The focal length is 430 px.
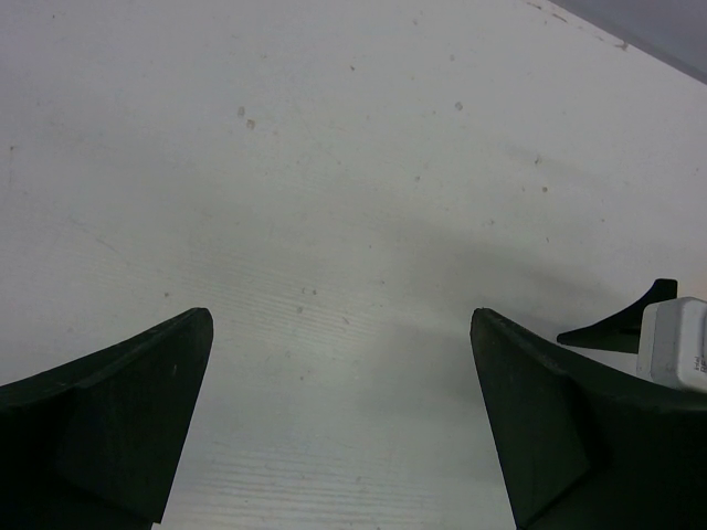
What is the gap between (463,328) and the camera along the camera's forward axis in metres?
0.334

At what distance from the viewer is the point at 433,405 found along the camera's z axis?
314 millimetres

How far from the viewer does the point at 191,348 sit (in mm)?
133

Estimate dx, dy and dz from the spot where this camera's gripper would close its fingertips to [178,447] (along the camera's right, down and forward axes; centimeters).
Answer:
(-4.5, 2.8, -2.4)

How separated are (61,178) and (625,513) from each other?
309 mm

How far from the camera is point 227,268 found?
28.1 centimetres

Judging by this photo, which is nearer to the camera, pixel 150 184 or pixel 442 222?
pixel 150 184

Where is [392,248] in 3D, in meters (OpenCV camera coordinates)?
(0.024, -0.015, 0.325)

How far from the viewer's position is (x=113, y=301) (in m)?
0.256

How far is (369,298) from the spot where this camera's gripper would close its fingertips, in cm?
16.4

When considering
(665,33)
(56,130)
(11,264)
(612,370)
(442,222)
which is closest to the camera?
(612,370)

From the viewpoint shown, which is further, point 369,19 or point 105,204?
point 369,19

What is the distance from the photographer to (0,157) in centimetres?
25.0

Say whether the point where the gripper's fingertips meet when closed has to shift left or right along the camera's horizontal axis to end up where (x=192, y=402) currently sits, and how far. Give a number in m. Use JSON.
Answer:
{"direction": "left", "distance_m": 0.045}

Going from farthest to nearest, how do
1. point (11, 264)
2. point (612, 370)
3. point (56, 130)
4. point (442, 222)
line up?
point (442, 222), point (56, 130), point (11, 264), point (612, 370)

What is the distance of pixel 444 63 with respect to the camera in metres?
0.374

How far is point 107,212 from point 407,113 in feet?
0.761

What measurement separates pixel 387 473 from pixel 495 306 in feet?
0.499

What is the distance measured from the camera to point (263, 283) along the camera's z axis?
288 mm

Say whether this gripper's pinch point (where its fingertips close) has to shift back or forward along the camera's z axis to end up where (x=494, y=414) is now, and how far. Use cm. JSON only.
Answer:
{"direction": "back", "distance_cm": 2.3}

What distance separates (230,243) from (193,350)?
159 mm

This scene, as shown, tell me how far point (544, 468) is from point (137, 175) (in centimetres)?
27.7

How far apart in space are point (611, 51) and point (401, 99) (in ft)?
0.893

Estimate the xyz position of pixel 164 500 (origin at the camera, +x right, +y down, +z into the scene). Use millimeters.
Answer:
(-54, 63, 116)

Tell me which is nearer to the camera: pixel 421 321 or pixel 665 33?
pixel 421 321

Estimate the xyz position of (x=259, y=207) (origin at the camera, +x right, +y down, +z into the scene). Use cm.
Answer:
(-7.0, -4.2, 29.6)

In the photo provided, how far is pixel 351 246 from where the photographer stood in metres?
0.314
